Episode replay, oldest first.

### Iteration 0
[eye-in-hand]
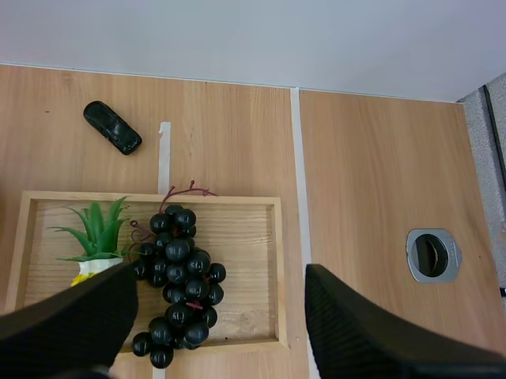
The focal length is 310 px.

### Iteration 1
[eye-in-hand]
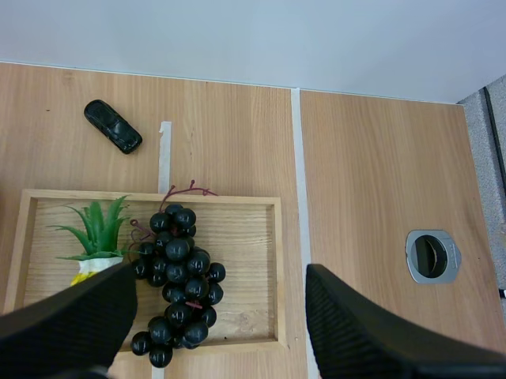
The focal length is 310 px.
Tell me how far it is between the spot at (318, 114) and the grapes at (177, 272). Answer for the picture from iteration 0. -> About 27 cm.
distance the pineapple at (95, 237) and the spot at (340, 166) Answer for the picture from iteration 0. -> The distance is about 29 cm.
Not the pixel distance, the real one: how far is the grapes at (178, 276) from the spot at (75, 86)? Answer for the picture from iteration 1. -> ~25 cm
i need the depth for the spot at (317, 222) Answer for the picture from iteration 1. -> Its depth is about 37 cm.
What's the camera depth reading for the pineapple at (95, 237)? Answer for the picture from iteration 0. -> The pineapple at (95, 237) sits about 27 cm away.
